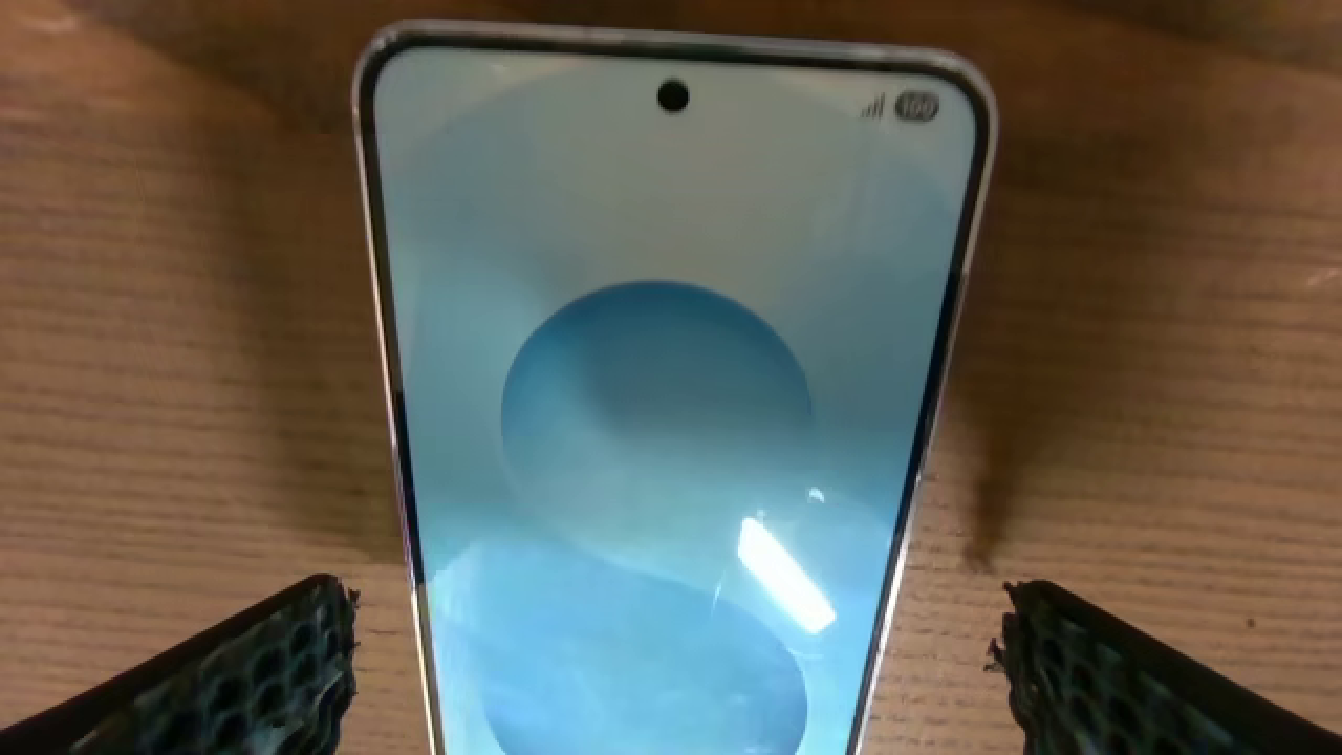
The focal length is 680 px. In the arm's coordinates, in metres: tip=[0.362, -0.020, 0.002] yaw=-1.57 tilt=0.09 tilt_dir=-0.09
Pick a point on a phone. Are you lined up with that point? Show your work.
Phone: pixel (672, 357)
Going straight down, the gripper lands at: (669, 600)
Gap right in the picture ≈ 0.000 m
Gap up in the picture ≈ 0.037 m
Picture right, in the arm's axes = (cos(yaw), sin(yaw)) = (cos(-1.57), sin(-1.57)) = (0.001, -1.000)
Picture up, in the arm's axes = (-sin(yaw), cos(yaw)) = (1.000, 0.001)
Move = gap right * picture right + gap up * picture up = 0.000 * (0.001, -1.000) + 0.037 * (1.000, 0.001) = (0.037, 0.000) m
Goal = tip + move = (0.362, -0.020) + (0.037, 0.000) = (0.399, -0.020) m
Distance to move = sqrt(0.037^2 + 0.000^2) = 0.037 m
Lined up (within 0.02 m)? 0.037 >= 0.02, so no
